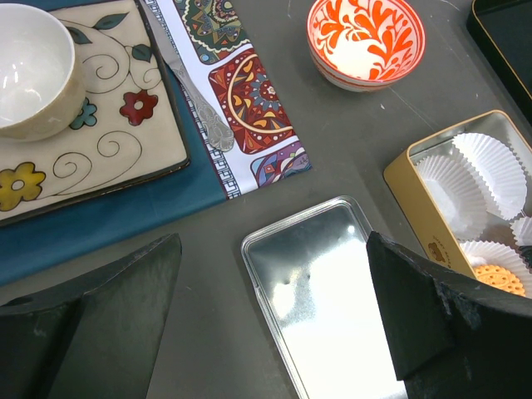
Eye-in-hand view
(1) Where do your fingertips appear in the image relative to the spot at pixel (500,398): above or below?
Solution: In the image, the fingertips are above the spot at pixel (500,398).
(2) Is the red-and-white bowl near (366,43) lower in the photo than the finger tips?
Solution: Nope.
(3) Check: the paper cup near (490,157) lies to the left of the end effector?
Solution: Nope
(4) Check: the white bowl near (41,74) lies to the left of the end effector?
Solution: Yep
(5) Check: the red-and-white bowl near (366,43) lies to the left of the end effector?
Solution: Nope
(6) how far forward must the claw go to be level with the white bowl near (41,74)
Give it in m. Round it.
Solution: Around 0.20 m to go.
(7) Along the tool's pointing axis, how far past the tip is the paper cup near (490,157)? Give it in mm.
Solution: Around 155 mm forward.
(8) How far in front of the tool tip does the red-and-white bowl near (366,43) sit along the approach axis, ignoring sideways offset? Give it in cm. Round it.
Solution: Something like 27 cm.
